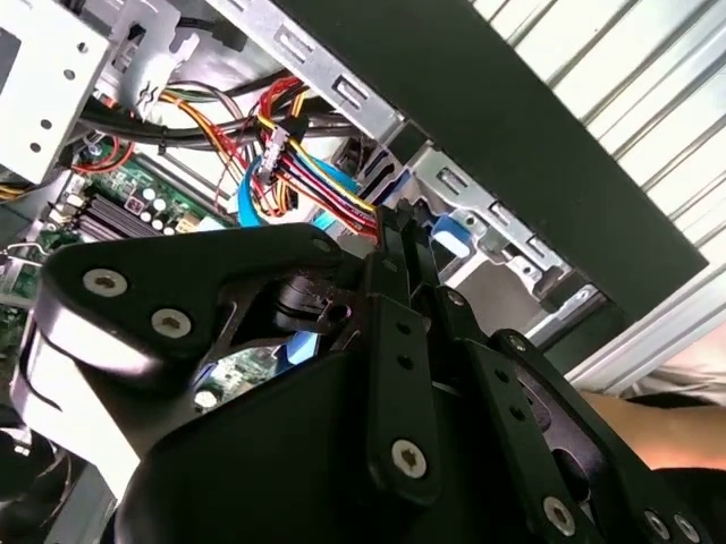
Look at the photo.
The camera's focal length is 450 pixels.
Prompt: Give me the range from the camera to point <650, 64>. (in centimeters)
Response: 30.0 cm.

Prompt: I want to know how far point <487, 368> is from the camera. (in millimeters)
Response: 94 mm.

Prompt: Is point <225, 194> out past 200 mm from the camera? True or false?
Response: True.

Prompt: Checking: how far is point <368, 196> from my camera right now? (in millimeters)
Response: 238 mm.

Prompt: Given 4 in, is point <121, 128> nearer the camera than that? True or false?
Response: False.

